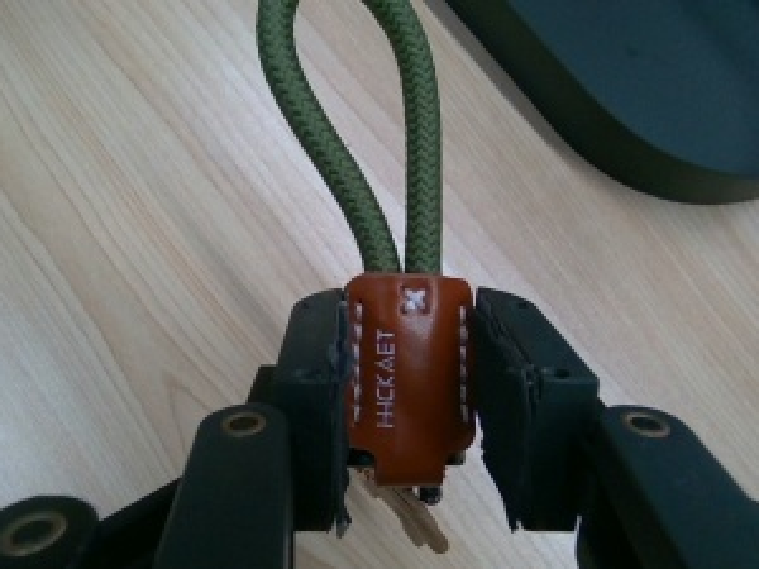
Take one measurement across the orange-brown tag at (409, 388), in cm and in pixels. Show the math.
Physical span ≈ 3.7 cm
Edge pixels: (409, 274), (409, 484)
Apparent span = 484 − 274 = 210 px
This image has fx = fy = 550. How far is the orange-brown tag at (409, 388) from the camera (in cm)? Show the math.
Distance from the camera = focal length × physical span ÷ apparent span = 550 × 3.7 ÷ 210 = 9.7 cm
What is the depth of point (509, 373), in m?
0.080
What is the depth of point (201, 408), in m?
0.201
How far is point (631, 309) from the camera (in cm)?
21.4
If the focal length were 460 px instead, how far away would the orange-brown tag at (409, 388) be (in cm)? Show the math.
Distance from the camera = focal length × physical span ÷ apparent span = 460 × 3.7 ÷ 210 = 8.1 cm
